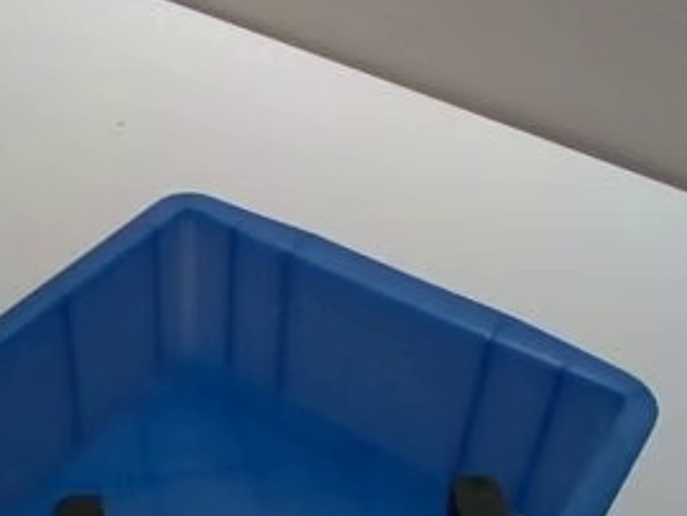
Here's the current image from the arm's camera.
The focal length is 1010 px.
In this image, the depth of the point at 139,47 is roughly 24.1 inches.
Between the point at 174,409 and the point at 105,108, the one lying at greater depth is the point at 105,108.
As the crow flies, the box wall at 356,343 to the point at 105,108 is 10.7 inches.
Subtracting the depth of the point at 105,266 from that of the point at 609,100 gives 8.6 inches.
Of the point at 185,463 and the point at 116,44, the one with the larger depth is the point at 116,44.
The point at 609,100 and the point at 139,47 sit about 10.9 inches from each other.
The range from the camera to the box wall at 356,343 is 13.5 inches.
